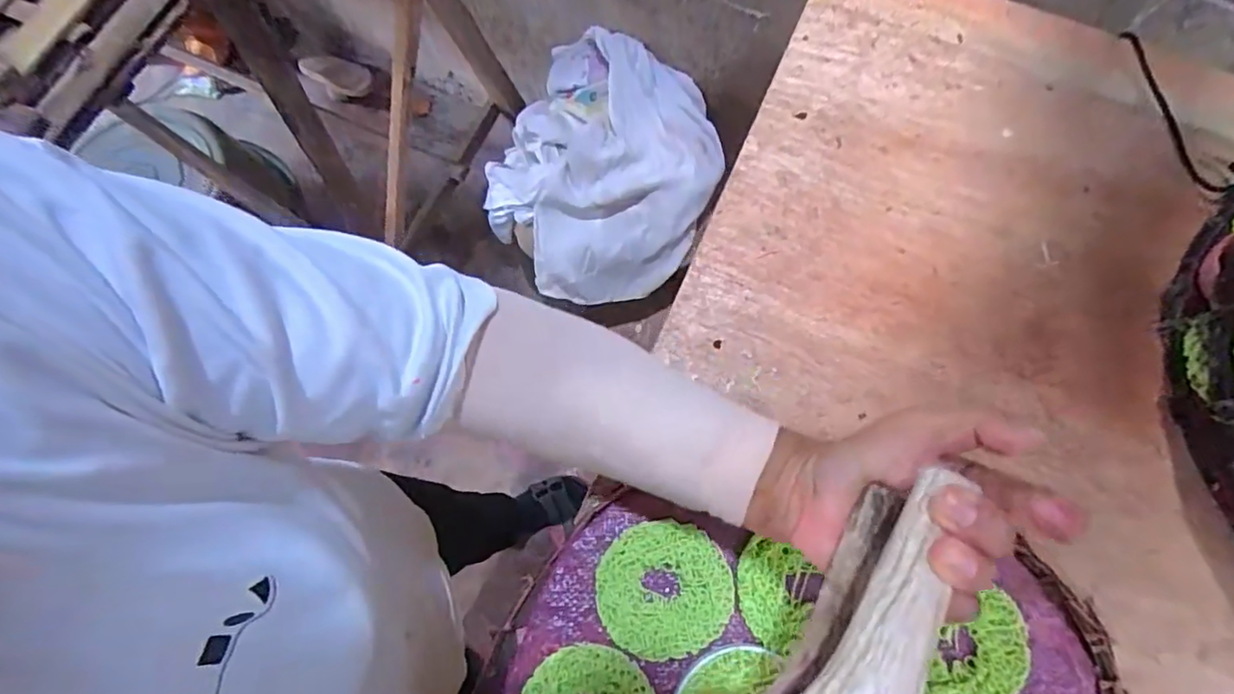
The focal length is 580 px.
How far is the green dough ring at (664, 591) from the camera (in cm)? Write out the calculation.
Opposite edges: (664, 519), (664, 662)
Physical span ≈ 8.6 cm
Apparent span = 662 - 519 = 143 px
Depth = focal length × physical span / apparent span = 580 × 8.6 / 143 = 34.9 cm
